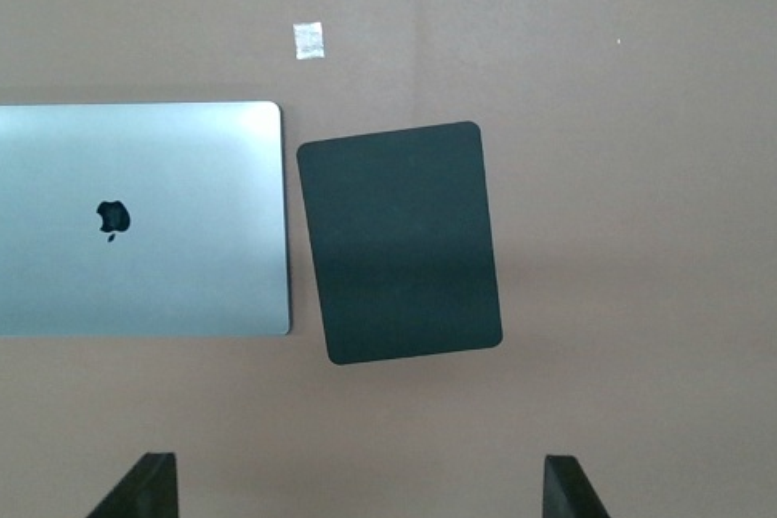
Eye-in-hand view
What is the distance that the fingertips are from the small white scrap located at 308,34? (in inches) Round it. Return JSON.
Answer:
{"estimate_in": 17}
